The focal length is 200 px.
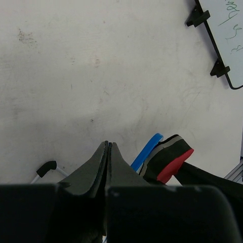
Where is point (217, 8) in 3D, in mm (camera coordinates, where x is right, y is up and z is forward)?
(174, 205, 362)

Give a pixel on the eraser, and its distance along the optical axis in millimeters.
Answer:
(171, 157), 148 millimeters

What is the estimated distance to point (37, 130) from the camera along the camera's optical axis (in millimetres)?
239

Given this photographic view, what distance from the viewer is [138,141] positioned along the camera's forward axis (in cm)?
35.7

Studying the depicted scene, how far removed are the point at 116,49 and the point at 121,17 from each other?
45 mm

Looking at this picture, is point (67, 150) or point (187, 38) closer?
point (67, 150)

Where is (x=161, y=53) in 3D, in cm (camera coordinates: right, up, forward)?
(7.0, 11.9, 35.3)

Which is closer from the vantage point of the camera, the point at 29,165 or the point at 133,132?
the point at 29,165

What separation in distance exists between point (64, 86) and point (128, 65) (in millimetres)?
112

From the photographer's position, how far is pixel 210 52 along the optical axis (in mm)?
453

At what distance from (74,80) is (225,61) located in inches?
14.22

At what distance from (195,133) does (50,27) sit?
0.385 meters

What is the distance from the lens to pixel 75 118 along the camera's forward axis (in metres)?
0.268

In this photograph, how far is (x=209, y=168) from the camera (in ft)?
1.858

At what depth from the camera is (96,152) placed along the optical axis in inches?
4.61

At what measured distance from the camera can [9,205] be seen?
0.099ft

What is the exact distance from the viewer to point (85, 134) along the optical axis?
28.3cm

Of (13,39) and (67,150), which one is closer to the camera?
(13,39)
